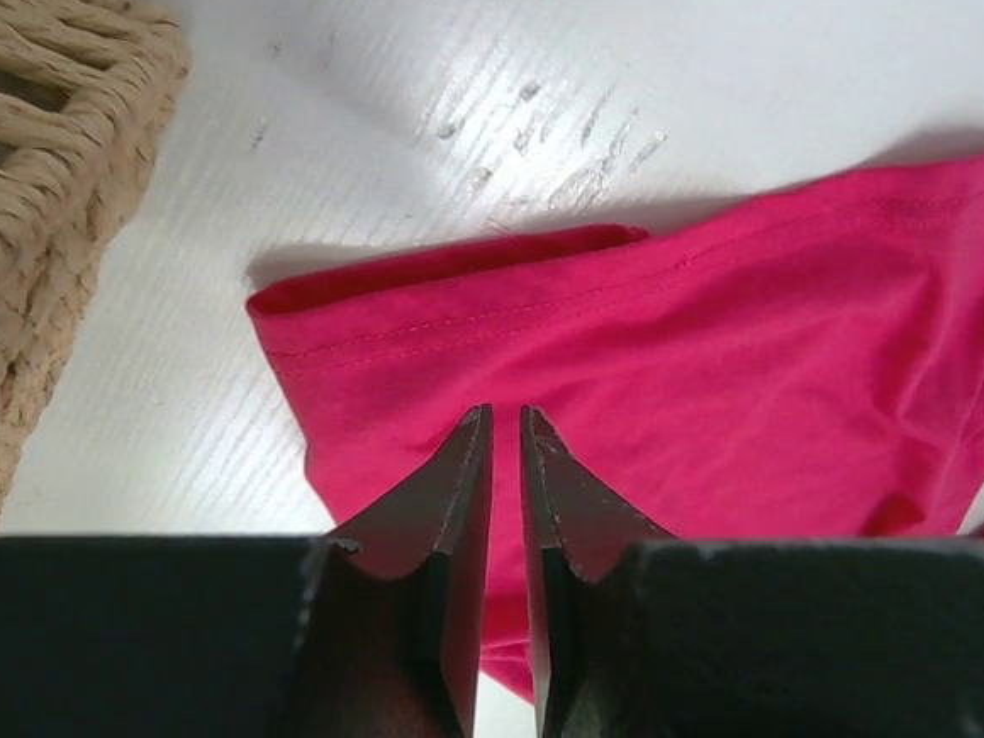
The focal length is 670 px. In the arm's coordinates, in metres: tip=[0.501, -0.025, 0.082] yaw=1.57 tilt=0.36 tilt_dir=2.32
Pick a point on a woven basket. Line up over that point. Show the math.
Woven basket: pixel (75, 68)
Going straight down, the gripper lands at: (452, 291)
Error right in the picture ≈ -0.072 m
Error up in the picture ≈ 0.070 m
Picture right, in the arm's axes = (cos(yaw), sin(yaw)) = (cos(1.57), sin(1.57)) = (0.001, 1.000)
Picture up, in the arm's axes = (-sin(yaw), cos(yaw)) = (-1.000, 0.001)
Move = error right × picture right + error up × picture up = -0.072 × (0.001, 1.000) + 0.070 × (-1.000, 0.001) = (-0.070, -0.072) m
Goal = tip + move = (0.501, -0.025) + (-0.070, -0.072) = (0.431, -0.097) m
Distance to move = √((-0.070)² + (-0.072)²) = 0.100 m
Lined up before the move (within 0.02 m)? 0.100 ≥ 0.02, so no
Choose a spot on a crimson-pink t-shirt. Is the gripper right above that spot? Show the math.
Crimson-pink t-shirt: pixel (815, 363)
Going straight down, the gripper lands at: (452, 291)
Error right in the picture ≈ 0.131 m
Error up in the picture ≈ -0.049 m
Picture right, in the arm's axes = (cos(yaw), sin(yaw)) = (cos(1.57), sin(1.57)) = (0.001, 1.000)
Picture up, in the arm's axes = (-sin(yaw), cos(yaw)) = (-1.000, 0.001)
Move = error right × picture right + error up × picture up = 0.131 × (0.001, 1.000) + (-0.049) × (-1.000, 0.001) = (0.049, 0.131) m
Goal = tip + move = (0.501, -0.025) + (0.049, 0.131) = (0.550, 0.106) m
Distance to move = √(0.049² + 0.131²) = 0.140 m
Lined up (within 0.02 m)? 0.140 ≥ 0.02, so no
